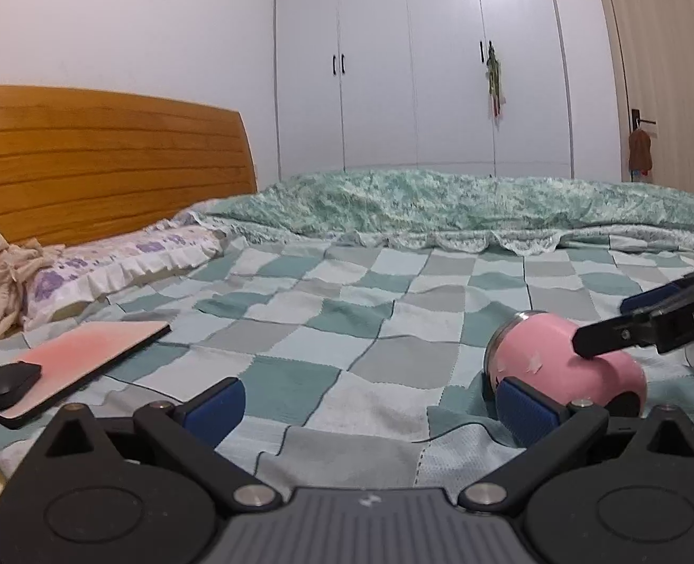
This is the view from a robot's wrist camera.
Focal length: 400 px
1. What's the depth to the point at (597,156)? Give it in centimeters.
The camera is 178 centimeters from the point at (597,156).
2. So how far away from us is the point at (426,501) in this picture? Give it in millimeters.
Depth: 60 millimeters.
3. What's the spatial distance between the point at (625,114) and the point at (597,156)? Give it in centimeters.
Just about 33 centimeters.
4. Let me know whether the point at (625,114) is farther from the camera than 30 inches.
yes
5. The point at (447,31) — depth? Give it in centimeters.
Maybe 187 centimeters.
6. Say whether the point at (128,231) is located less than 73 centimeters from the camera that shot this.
no
